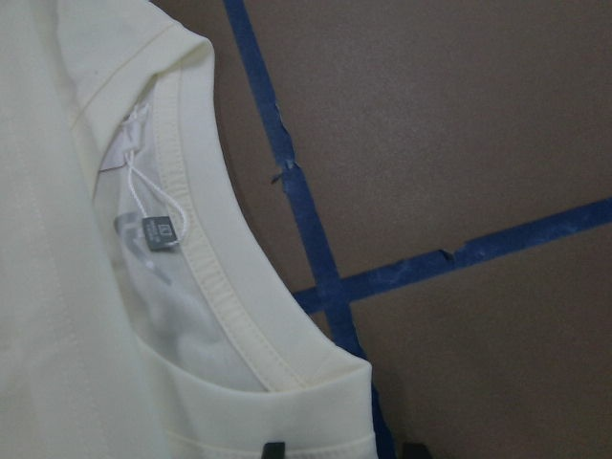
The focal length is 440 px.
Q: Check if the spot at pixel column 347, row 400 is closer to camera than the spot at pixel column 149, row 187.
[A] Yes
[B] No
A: [A] Yes
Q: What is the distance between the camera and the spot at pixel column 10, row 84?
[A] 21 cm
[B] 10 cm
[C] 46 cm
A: [A] 21 cm
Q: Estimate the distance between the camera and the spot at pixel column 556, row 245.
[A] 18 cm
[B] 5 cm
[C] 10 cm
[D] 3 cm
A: [A] 18 cm
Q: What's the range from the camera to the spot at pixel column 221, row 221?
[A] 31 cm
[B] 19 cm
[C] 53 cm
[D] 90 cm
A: [B] 19 cm
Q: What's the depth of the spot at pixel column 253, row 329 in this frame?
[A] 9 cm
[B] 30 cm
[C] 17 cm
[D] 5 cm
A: [C] 17 cm
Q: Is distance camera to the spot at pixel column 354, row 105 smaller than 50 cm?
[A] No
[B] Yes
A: [B] Yes
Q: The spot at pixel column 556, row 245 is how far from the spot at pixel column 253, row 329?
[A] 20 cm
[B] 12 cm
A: [B] 12 cm
